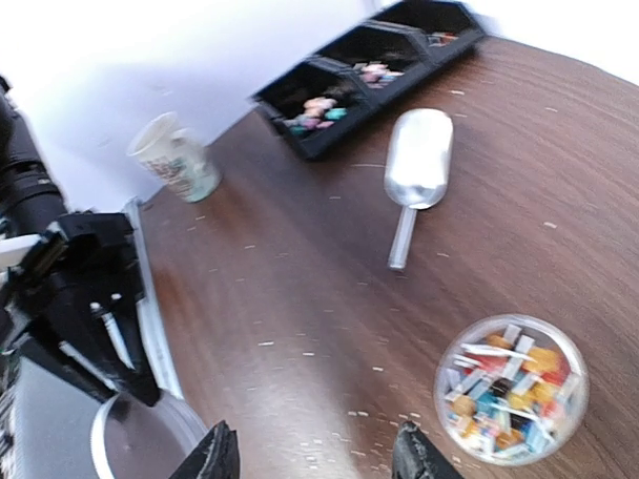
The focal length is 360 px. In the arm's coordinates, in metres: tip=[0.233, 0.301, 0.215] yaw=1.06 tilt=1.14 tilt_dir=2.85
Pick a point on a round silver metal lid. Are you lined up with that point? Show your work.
Round silver metal lid: at (140, 443)
Where the gripper would land if lowered straight down: (425, 465)
Error right in the image ~ -0.119 m
Error up in the image ~ 0.003 m
Image right, in the arm's axes = (cos(yaw), sin(yaw)) = (cos(1.06), sin(1.06)) = (0.489, 0.872)
Image up, in the arm's axes = (-sin(yaw), cos(yaw)) = (-0.872, 0.489)
Move = error right * image right + error up * image up = -0.119 * (0.489, 0.872) + 0.003 * (-0.872, 0.489) = (-0.061, -0.102) m
Target = tip + move = (0.233, 0.301) + (-0.061, -0.102) = (0.172, 0.199) m
Distance to move = sqrt((-0.061)**2 + (-0.102)**2) = 0.119 m
Lined up (within 0.02 m)? 0.119 >= 0.02, so no
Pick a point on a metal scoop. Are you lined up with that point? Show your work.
Metal scoop: at (418, 162)
Where the gripper would land if lowered straight down: (425, 465)
Error right in the image ~ 0.054 m
Error up in the image ~ 0.268 m
Image right, in the arm's axes = (cos(yaw), sin(yaw)) = (cos(1.06), sin(1.06)) = (0.489, 0.872)
Image up, in the arm's axes = (-sin(yaw), cos(yaw)) = (-0.872, 0.489)
Move = error right * image right + error up * image up = 0.054 * (0.489, 0.872) + 0.268 * (-0.872, 0.489) = (-0.207, 0.178) m
Target = tip + move = (0.233, 0.301) + (-0.207, 0.178) = (0.026, 0.479) m
Distance to move = sqrt((-0.207)**2 + 0.178**2) = 0.273 m
Lined up (within 0.02 m)? 0.273 >= 0.02, so no
